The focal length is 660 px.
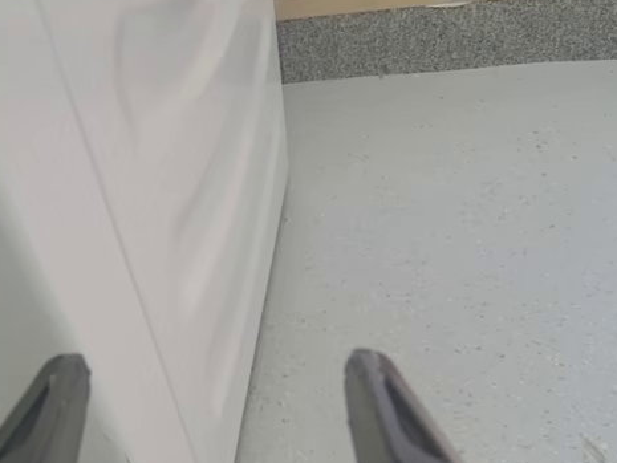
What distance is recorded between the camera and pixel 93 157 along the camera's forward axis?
0.693ft

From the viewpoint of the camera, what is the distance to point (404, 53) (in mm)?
757

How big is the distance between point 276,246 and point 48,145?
416mm

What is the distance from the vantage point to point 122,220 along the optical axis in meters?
0.235

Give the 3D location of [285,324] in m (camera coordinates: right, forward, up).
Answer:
(-0.019, 0.524, -0.074)

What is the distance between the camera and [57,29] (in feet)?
0.611

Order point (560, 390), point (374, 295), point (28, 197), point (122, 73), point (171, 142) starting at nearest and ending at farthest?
point (28, 197)
point (122, 73)
point (171, 142)
point (560, 390)
point (374, 295)

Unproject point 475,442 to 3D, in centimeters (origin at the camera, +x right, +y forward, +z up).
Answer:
(10.9, 44.4, -14.0)

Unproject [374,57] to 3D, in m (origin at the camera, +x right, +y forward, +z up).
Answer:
(0.071, 0.760, 0.193)

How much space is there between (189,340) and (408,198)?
348 mm

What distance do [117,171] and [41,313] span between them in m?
0.065

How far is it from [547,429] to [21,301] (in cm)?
37.6

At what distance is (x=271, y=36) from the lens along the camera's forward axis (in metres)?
0.541

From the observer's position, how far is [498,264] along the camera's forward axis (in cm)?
55.9

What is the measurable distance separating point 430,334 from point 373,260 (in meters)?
0.088

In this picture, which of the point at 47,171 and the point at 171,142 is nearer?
the point at 47,171

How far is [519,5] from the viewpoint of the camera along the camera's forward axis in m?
0.726

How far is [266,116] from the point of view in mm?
523

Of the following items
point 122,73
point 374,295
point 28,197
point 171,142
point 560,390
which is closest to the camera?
point 28,197

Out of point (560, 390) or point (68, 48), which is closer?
point (68, 48)

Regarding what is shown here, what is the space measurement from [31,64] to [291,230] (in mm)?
438

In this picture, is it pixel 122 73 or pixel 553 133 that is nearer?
pixel 122 73

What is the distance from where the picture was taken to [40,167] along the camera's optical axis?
176mm
